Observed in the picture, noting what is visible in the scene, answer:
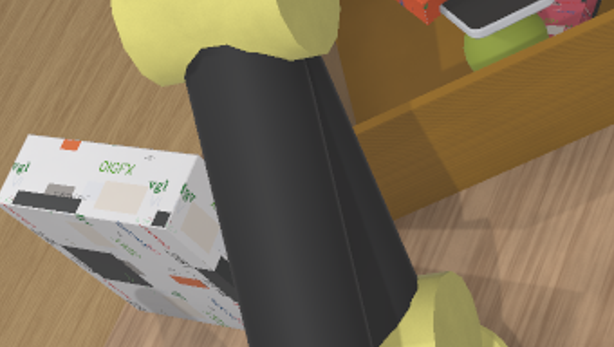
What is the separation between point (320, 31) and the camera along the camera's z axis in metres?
0.798

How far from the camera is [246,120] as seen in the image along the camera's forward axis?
0.782m

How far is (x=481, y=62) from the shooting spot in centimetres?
109.0

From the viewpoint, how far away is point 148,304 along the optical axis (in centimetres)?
118.8
